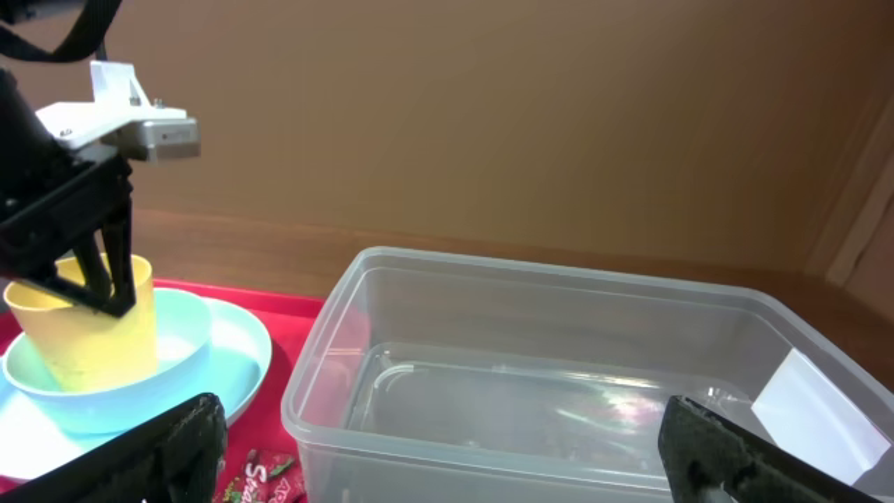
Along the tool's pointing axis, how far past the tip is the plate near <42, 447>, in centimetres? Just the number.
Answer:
12.8
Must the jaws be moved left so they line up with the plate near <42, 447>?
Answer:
Yes
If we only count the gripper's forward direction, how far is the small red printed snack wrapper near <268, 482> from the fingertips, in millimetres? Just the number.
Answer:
109
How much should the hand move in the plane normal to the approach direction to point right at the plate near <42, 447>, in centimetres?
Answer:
left: 24.8 / down: 15.5
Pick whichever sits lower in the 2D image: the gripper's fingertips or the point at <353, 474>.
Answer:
The point at <353, 474>
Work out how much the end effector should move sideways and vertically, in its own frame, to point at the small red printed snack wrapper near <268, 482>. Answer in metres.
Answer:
left: 0.102 / down: 0.160
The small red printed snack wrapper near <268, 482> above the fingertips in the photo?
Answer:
No
